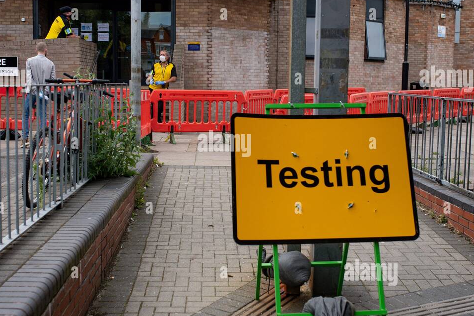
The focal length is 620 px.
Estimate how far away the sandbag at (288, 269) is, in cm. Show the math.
Opposite edges: (262, 269), (311, 269)
Real size ≈ 36.8 cm
Apparent size = 311 - 262 = 49 px
Depth = focal length × real size / apparent size = 620 × 36.8 / 49 = 465.6 cm
